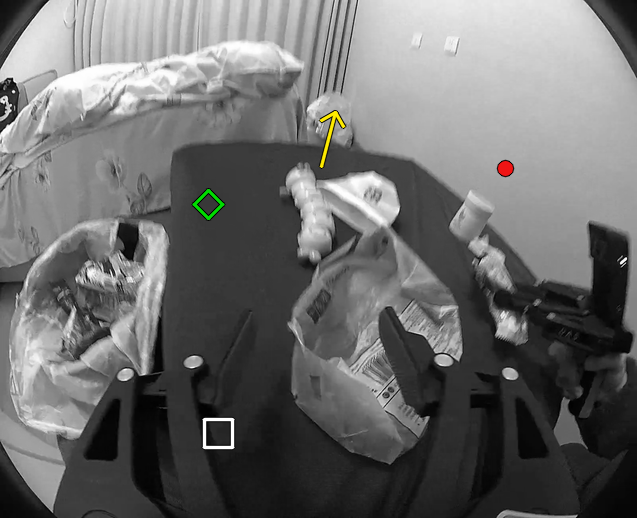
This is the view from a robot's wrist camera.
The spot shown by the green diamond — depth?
Estimated at 26.0 centimeters.
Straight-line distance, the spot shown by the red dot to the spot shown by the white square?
It's about 103.7 centimeters.
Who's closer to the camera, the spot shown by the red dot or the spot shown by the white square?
The spot shown by the white square is nearer.
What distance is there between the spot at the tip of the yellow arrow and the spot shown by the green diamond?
They're about 180.8 centimeters apart.
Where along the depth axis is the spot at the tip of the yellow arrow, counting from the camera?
169.9 centimeters, roughly.
